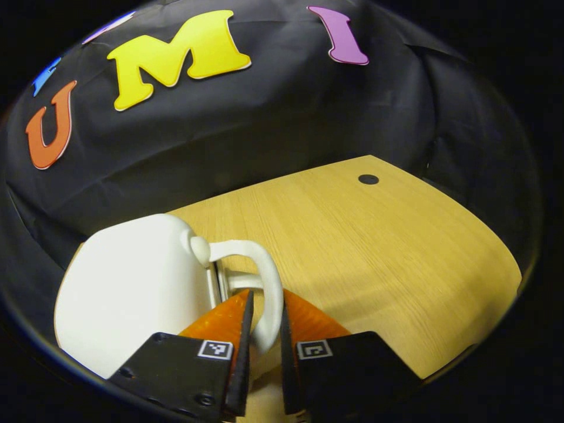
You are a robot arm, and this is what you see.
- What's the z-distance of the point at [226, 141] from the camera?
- 40.1 centimeters
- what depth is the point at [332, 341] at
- 6.6 centimeters
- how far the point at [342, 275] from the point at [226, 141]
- 39.1 centimeters
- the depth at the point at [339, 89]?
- 39.4 centimeters
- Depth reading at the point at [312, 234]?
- 30.3 centimeters
